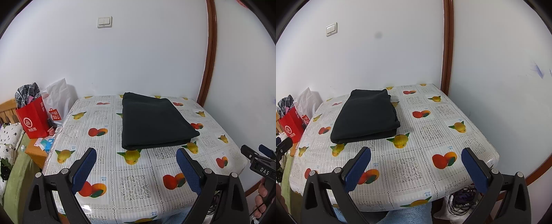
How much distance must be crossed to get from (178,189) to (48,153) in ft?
1.655

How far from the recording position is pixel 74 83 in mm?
644

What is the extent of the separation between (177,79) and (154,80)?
0.599 feet

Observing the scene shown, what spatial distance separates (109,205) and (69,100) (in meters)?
0.706

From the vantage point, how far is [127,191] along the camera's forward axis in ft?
0.833

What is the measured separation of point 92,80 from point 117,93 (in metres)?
0.205

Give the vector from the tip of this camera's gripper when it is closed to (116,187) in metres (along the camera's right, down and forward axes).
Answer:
(-0.059, 0.172, 0.131)

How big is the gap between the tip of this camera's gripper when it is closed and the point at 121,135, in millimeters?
318

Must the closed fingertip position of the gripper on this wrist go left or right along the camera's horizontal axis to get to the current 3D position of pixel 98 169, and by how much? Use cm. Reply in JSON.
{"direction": "left", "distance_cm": 12.6}

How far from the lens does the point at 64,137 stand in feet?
1.280

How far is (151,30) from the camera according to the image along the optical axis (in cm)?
50.1

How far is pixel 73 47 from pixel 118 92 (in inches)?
18.59

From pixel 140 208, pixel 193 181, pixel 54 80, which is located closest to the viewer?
pixel 193 181

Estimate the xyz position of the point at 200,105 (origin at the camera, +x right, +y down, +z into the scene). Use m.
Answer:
(0.565, -0.115, 0.819)

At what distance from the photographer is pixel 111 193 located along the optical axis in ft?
0.796

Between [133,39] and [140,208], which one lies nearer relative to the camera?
[140,208]

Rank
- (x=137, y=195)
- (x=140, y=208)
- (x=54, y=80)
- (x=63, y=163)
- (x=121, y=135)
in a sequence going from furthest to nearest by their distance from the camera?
1. (x=54, y=80)
2. (x=121, y=135)
3. (x=63, y=163)
4. (x=137, y=195)
5. (x=140, y=208)

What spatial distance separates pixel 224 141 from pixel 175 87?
52.5 cm

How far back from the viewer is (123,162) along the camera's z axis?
0.337 meters

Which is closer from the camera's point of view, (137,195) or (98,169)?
(137,195)

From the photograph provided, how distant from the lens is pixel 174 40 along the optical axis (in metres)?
0.542

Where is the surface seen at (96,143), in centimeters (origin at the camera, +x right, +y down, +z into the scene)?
(-16.0, 10.1, 39.2)

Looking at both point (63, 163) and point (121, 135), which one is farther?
point (121, 135)

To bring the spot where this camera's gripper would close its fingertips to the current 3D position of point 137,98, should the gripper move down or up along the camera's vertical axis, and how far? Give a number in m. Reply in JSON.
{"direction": "up", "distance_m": 0.153}

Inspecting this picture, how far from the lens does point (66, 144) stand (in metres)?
0.365

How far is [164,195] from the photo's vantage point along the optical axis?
24.9 centimetres

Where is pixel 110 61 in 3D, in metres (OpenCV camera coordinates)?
(-0.171, -0.366, 0.600)
